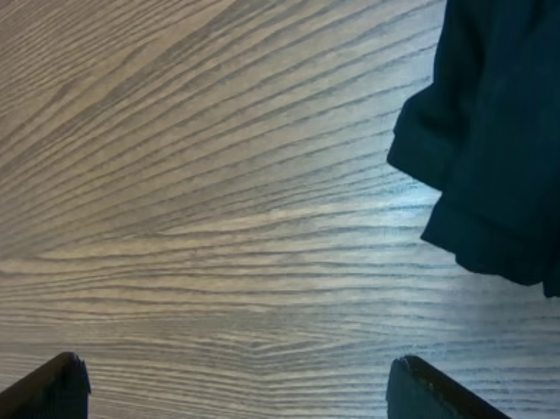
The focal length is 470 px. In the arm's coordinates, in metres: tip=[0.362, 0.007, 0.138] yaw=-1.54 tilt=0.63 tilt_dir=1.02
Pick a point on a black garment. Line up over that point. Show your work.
Black garment: at (547, 132)
Spot straight below the gripper: (400, 257)
Error right in the picture ~ 0.055 m
Error up in the picture ~ 0.056 m
Picture right, in the arm's axes = (cos(yaw), sin(yaw)) = (cos(-1.54), sin(-1.54)) = (0.031, -1.000)
Picture up, in the arm's axes = (-sin(yaw), cos(yaw)) = (1.000, 0.031)
Move = error right * picture right + error up * picture up = 0.055 * (0.031, -1.000) + 0.056 * (1.000, 0.031) = (0.058, -0.053) m
Target = tip + move = (0.362, 0.007) + (0.058, -0.053) = (0.420, -0.046) m
Distance to move = sqrt(0.058**2 + (-0.053)**2) = 0.079 m
Lined up before the move (within 0.02 m)? 0.079 >= 0.02, so no
